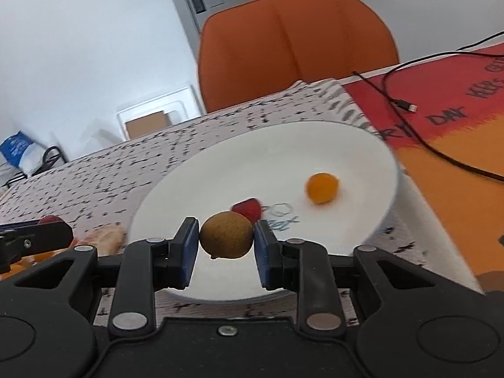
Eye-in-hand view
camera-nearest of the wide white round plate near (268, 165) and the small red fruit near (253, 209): the small red fruit
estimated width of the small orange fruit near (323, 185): 2.5 centimetres
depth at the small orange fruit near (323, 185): 24.1 centimetres
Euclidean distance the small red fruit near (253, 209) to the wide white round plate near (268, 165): 7.5 centimetres
